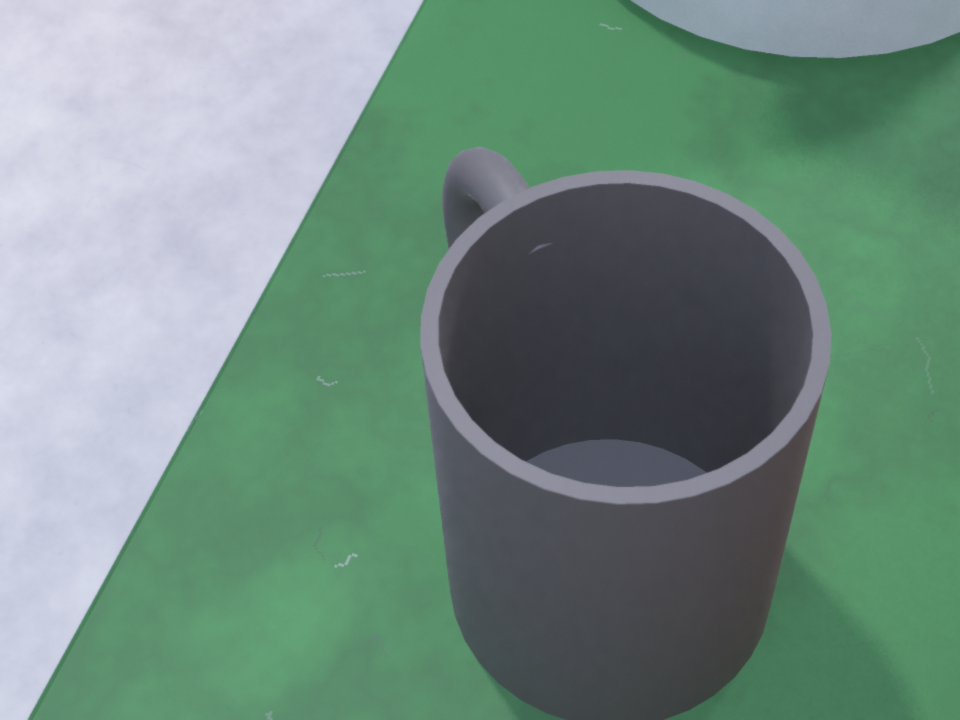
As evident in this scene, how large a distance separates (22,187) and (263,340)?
1.253 m

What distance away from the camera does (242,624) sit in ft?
1.127

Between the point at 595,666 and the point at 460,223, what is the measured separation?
0.310 ft

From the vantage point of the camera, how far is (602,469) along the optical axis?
35.7 cm

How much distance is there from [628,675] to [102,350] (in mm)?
1204

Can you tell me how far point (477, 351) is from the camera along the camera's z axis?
309mm

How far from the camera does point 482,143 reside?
0.418 m

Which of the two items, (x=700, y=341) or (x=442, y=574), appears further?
(x=442, y=574)

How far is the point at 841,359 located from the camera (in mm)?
376

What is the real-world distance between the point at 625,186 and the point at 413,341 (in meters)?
0.105

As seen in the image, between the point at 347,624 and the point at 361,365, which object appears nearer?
the point at 347,624

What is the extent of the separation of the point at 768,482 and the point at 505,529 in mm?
44

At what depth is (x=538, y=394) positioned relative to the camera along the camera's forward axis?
0.340 metres

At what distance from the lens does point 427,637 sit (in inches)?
13.40

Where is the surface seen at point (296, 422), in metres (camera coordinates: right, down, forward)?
(-0.042, 0.014, 0.372)

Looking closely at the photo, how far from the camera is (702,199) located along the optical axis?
0.288 meters

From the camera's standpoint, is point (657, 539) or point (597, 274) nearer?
point (657, 539)

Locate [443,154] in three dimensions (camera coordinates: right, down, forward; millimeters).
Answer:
(-9, -52, 416)

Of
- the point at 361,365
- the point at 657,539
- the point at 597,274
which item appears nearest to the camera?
the point at 657,539

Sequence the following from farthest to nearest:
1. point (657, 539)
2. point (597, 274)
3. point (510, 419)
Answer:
point (510, 419) > point (597, 274) > point (657, 539)

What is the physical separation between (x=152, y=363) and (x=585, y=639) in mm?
1189

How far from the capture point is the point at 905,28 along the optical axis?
0.419 m

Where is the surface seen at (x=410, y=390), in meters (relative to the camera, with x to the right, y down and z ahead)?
(-0.016, 0.007, 0.375)
